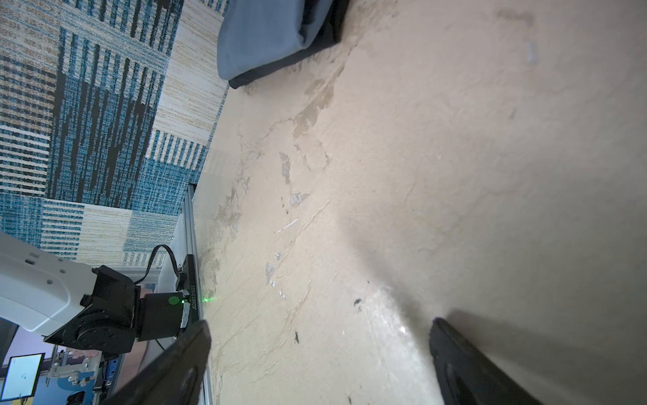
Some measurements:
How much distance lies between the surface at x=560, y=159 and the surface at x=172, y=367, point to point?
Around 14.3 centimeters.
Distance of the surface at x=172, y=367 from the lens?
Around 7.0 centimeters.
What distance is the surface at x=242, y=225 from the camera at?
Around 28.0 centimeters.
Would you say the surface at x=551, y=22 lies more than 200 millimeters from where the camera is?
Nope.
